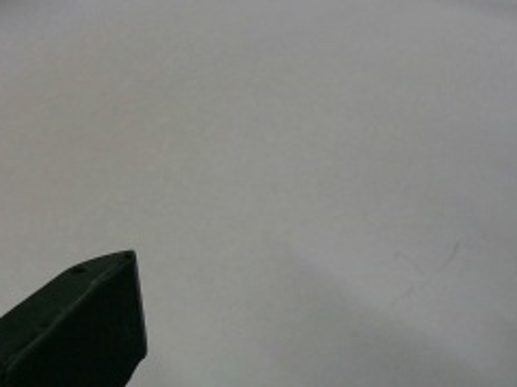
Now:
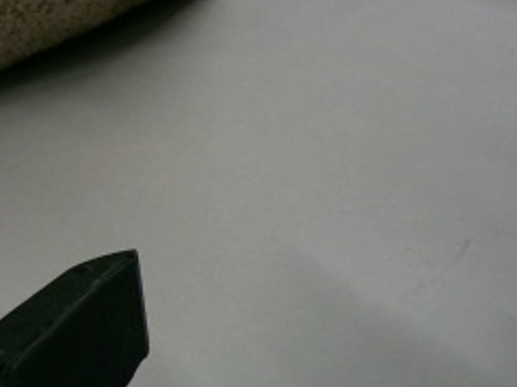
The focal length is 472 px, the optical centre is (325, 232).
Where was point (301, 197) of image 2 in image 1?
[294, 202]
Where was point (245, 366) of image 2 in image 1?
[238, 370]
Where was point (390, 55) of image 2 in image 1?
[382, 62]
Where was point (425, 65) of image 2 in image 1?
[416, 73]
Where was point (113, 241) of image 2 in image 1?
[109, 241]
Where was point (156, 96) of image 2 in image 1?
[149, 101]
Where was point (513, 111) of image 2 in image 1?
[504, 117]
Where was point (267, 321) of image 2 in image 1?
[260, 325]
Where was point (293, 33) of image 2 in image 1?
[286, 40]
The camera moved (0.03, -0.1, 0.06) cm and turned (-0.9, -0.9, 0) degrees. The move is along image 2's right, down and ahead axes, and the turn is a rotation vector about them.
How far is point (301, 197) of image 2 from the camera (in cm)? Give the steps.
In image 1: (294, 202)
Lens distortion: small
Corrected for the turn = (294, 202) rotated by (0.9, 0.9, 0) degrees = (301, 195)
Shift in y = 195 − 197 = -2 px, too small to triangulate
Estimated depth ≈ 16.0 cm
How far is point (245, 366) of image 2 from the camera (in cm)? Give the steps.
In image 1: (238, 370)
Lens distortion: small
Corrected for the turn = (238, 370) rotated by (0.9, 0.9, 0) degrees = (246, 362)
Shift in y = 362 − 366 = -4 px, too small to triangulate
Estimated depth ≈ 13.0 cm
